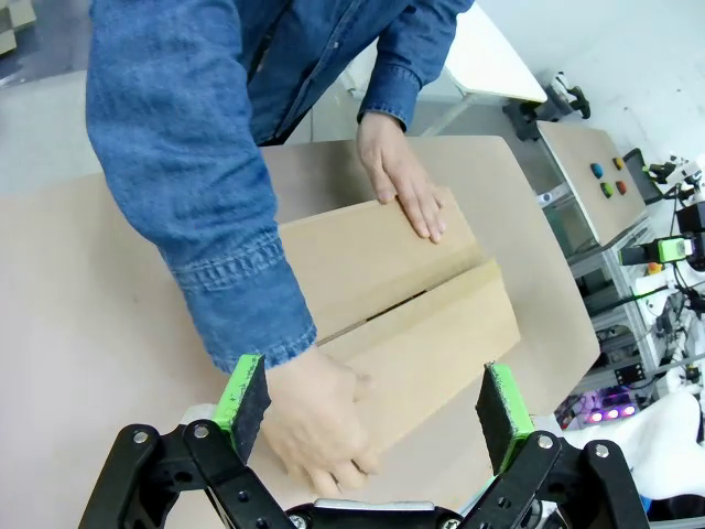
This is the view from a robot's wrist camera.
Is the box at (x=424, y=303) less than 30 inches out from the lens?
yes

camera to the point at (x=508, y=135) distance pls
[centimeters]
It's roughly 266.6 centimeters from the lens.

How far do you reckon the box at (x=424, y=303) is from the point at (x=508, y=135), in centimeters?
Looks like 265.7 centimeters.

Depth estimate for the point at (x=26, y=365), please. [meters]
I'd estimate 0.312 meters.

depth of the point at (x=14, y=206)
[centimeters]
The camera is 35.1 centimeters from the point at (x=14, y=206).

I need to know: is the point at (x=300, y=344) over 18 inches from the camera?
no

